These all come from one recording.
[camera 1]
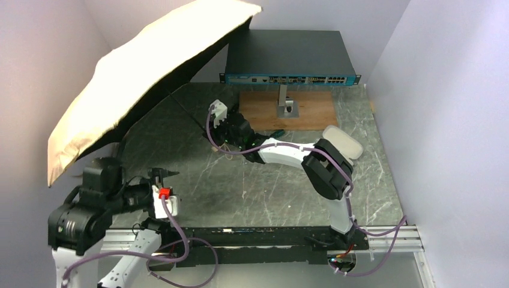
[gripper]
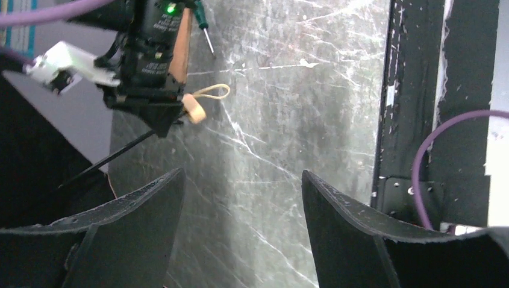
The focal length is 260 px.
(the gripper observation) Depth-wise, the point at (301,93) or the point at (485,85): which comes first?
The point at (485,85)

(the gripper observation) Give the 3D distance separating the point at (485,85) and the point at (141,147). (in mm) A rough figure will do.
689 mm

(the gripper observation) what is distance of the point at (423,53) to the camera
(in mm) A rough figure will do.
360 mm

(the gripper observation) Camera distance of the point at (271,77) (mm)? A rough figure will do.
486 mm

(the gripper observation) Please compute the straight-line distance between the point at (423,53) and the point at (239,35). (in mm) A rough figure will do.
330 mm

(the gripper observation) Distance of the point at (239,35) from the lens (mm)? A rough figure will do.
529 mm

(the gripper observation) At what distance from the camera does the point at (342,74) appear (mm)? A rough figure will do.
419 mm

